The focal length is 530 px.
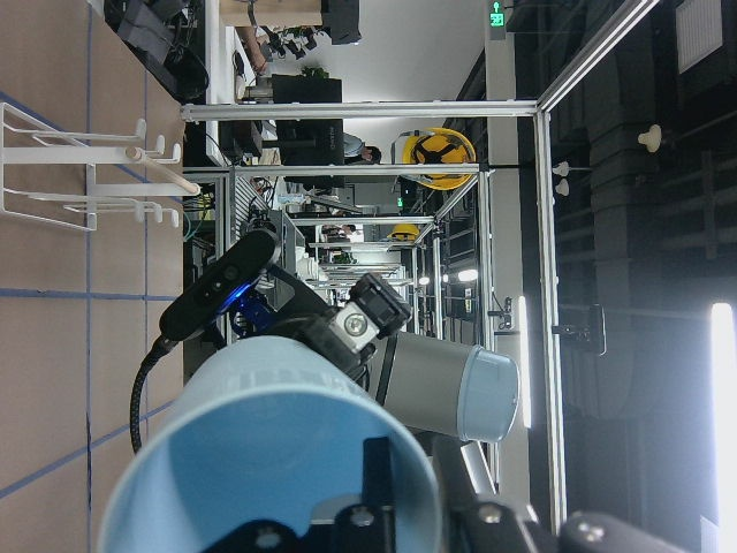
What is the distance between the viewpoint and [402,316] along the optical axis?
22.4 centimetres

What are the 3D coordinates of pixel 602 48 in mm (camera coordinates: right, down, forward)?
(428, -424, 993)

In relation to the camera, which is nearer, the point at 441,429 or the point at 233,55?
the point at 441,429

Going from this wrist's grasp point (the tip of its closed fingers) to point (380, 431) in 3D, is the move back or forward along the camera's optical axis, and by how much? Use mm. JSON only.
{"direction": "forward", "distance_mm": 31}

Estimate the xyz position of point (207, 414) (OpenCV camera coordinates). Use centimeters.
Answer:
(-5.8, 4.8, 18.5)

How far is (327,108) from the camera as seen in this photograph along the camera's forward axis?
1.32m

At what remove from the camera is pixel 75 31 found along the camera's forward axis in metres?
0.81

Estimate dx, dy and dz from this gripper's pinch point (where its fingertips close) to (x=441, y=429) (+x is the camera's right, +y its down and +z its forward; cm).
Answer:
(4.1, 6.1, 25.3)

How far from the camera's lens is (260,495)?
0.19 meters

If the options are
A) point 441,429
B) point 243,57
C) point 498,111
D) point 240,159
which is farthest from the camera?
point 243,57

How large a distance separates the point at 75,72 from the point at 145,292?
1.419 ft

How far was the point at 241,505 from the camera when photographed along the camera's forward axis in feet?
0.62

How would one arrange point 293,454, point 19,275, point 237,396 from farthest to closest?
1. point 19,275
2. point 293,454
3. point 237,396

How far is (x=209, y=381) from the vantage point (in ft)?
0.53

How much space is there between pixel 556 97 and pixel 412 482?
4.007 ft

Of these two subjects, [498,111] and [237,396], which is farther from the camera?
[498,111]

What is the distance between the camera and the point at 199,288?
1.013 ft

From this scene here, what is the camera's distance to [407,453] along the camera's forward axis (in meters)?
0.14

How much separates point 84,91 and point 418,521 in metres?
0.92

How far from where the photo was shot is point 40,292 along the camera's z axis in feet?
2.35

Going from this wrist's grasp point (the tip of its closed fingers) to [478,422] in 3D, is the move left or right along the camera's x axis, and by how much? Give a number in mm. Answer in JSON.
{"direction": "right", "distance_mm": 68}

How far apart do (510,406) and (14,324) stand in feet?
1.99

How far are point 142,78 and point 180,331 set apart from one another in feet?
3.10

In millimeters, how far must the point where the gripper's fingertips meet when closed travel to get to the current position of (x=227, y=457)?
72

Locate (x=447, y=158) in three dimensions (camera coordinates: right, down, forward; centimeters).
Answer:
(27.7, -44.2, 200.7)

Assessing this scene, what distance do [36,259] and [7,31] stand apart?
0.937ft
